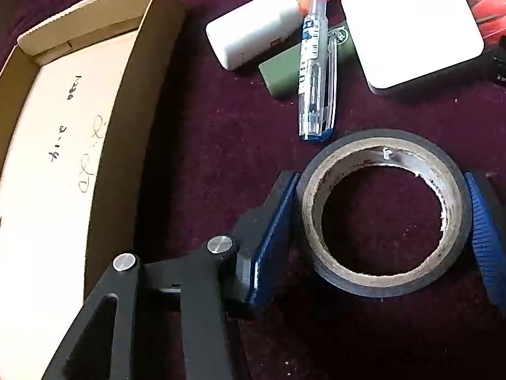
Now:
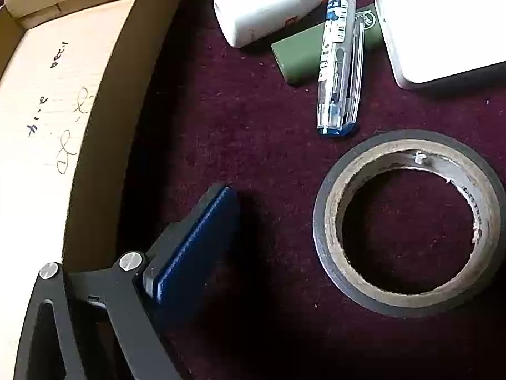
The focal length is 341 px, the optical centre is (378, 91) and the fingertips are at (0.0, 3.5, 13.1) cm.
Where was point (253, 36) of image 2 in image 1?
[244, 59]
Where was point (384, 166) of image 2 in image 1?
[357, 163]
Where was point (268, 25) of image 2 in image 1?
[255, 48]
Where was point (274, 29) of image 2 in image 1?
[261, 51]
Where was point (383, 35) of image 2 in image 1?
[355, 48]
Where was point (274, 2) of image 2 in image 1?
[259, 27]
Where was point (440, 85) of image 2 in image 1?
[405, 89]
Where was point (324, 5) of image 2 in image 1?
[302, 26]
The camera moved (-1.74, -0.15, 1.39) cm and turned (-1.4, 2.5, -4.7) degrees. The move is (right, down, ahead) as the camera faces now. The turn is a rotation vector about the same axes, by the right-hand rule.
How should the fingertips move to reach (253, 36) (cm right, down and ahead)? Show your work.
Match in image 1: (244, 59)
Lens distortion: too large to triangulate
Estimated depth ≈ 14.0 cm
Right of the camera ≈ -5.4 cm
Down from the camera ≈ -2.4 cm
Offset = (right, down, depth) − fingertips = (-5.4, -2.4, 14.0) − (0.0, 3.5, 13.1) = (-5.4, -5.9, 0.9) cm
Would closing now pinch that exact spot? no
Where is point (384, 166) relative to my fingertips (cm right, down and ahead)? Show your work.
Match in image 1: (357, 163)
Lens distortion: small
Corrected for the turn = (357, 163) rotated by (1.4, -2.5, 4.7) degrees = (337, 152)
Shift in x = 337 − 384 = -47 px
Pixels from centre = 337 − 378 = -41 px
Depth = (focal length × move right − pixels from centre × move ahead) ÷ shift = (341 × (-1.74) − (-41) × 1.39) ÷ (-47) = (-593.34 − (-56.99)) ÷ (-47) = -536.35 ÷ (-47) = 11.4 cm
Right of the camera = (x − centre x) × depth ÷ focal length = (384 − 378) × 11.4 ÷ 341 = 0.2 cm
Down from the camera = (y − centre y) × depth ÷ focal length = (166 − 91) × 11.4 ÷ 341 = 2.5 cm
Offset = (right, down, depth) − fingertips = (0.2, 2.5, 11.4) − (0.0, 3.5, 13.1) = (0.2, -1.0, -1.7) cm
Would closing now pinch that exact spot? maybe
